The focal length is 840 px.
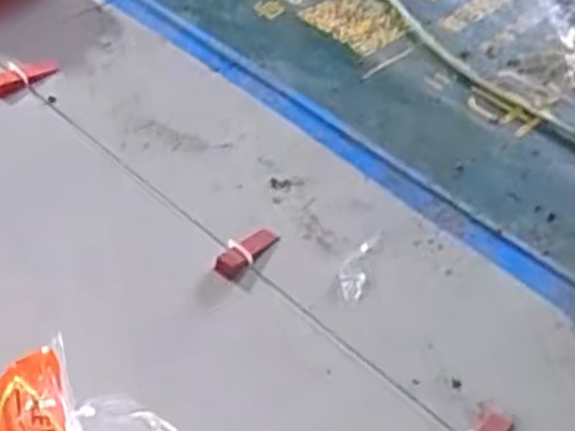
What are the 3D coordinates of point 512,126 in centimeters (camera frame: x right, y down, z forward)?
(25.0, -9.8, 95.4)

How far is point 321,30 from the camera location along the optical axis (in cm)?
105.3

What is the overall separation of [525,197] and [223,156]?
0.311 meters

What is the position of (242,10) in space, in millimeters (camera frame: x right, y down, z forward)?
(-57, -259, 1072)

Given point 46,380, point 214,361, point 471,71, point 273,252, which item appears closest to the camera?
point 46,380

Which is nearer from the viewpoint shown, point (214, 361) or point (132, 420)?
point (132, 420)

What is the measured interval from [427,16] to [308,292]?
0.502 metres

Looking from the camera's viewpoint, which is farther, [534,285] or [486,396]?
[534,285]

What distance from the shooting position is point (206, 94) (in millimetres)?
921

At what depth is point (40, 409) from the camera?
1.674ft

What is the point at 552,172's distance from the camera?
90.3 centimetres

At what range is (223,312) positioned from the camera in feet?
2.367

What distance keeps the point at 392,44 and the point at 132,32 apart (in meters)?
0.317

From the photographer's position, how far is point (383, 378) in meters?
0.690

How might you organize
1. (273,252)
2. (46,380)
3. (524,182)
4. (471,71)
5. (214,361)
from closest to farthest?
1. (46,380)
2. (214,361)
3. (273,252)
4. (524,182)
5. (471,71)

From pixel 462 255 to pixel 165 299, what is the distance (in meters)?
0.286

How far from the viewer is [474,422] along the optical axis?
2.185 feet

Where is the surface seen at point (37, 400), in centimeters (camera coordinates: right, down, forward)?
(-15.8, 11.7, 51.7)

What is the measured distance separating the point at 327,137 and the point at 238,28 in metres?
0.217

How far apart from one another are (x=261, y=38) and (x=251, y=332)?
439 mm

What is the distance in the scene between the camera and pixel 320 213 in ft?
2.719

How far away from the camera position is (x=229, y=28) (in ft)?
3.395

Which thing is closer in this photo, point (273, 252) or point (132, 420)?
point (132, 420)
